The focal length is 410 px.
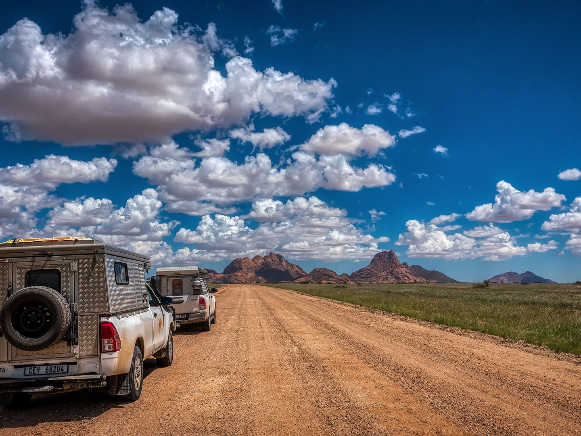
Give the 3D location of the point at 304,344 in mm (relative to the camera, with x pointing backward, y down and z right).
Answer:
(-11759, 3690, 404)

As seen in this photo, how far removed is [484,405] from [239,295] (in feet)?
136

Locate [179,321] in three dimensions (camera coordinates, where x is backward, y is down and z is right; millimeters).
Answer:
(-15137, 3887, -4123)

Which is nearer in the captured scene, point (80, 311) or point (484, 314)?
point (80, 311)

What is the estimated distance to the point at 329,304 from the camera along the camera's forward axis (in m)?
30.9

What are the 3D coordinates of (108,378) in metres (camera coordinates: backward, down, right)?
(-6.42, 2.55, -2.87)

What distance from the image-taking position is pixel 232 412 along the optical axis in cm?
587

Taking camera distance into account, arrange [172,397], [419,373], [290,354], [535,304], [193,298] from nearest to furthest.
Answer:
[172,397]
[419,373]
[290,354]
[193,298]
[535,304]

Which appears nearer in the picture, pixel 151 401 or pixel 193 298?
pixel 151 401

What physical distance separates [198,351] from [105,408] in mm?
4965

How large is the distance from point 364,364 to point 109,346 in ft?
17.8

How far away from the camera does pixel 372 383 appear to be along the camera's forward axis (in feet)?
24.0

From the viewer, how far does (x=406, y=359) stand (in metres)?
9.48

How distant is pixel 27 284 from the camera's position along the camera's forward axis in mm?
6097

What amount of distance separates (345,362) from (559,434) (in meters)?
4.83

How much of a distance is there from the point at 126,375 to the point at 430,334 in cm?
1046

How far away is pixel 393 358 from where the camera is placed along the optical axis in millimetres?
9595

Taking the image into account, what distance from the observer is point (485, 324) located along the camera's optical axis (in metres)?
15.8

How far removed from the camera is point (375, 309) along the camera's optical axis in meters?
25.3

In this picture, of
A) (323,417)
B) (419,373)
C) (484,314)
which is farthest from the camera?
(484,314)

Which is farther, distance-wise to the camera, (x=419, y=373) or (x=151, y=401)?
(x=419, y=373)

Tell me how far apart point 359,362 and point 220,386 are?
3352 millimetres

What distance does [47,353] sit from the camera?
5.85m
